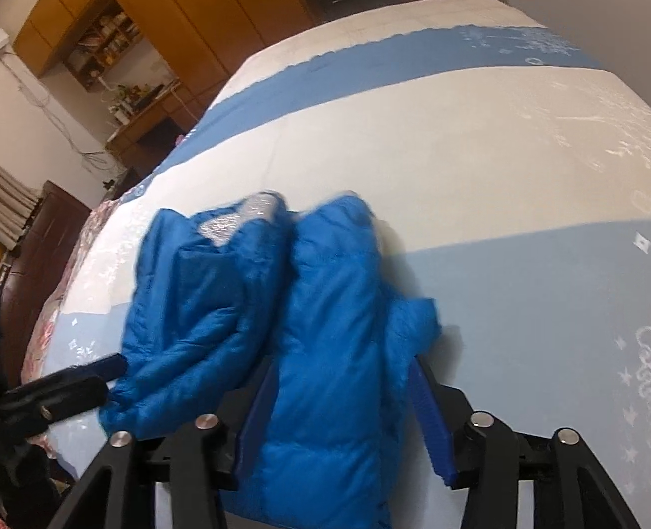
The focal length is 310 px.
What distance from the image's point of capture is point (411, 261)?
0.265m

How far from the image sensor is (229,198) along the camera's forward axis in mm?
449

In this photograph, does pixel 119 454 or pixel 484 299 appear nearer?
pixel 119 454

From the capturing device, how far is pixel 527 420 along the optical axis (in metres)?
0.157

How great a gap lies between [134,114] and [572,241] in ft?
10.367

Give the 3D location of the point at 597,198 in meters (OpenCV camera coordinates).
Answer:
(0.267, -0.072, 0.208)

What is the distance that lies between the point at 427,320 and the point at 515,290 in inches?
3.22

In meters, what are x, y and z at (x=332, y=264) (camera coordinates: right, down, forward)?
(0.005, 0.000, 0.223)

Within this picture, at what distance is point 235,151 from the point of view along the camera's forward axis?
1.748ft

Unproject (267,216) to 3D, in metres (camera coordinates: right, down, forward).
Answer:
(-0.048, -0.039, 0.247)

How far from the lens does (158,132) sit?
2.225 meters

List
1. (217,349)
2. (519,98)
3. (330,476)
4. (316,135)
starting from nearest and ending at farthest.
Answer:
(330,476) → (217,349) → (519,98) → (316,135)

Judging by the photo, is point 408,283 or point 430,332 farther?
point 408,283

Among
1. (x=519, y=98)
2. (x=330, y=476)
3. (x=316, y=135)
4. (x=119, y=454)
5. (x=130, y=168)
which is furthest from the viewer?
(x=130, y=168)

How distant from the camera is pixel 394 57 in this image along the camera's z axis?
0.509 meters

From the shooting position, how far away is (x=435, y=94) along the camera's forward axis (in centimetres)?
38.7

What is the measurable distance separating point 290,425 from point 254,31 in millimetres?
2244

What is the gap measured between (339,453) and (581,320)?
203mm

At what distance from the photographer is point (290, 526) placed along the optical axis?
5.85 inches

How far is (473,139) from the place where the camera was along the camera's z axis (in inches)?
12.25

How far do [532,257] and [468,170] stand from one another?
12.2cm

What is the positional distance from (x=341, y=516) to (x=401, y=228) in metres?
0.248
